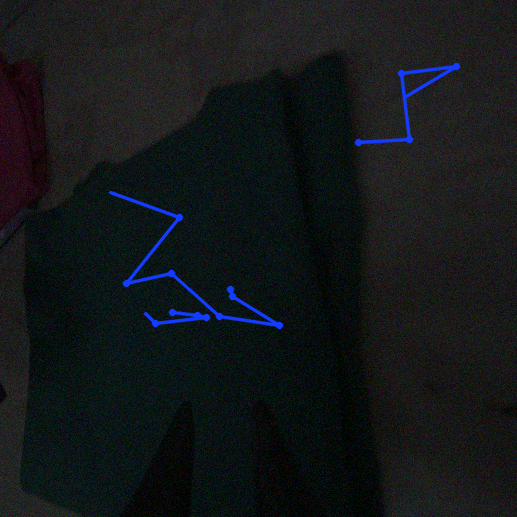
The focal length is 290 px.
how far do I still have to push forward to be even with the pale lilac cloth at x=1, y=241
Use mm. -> The pale lilac cloth at x=1, y=241 lies ahead of the gripper tips, along the gripper axis, by 281 mm.
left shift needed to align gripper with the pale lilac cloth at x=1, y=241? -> Yes.
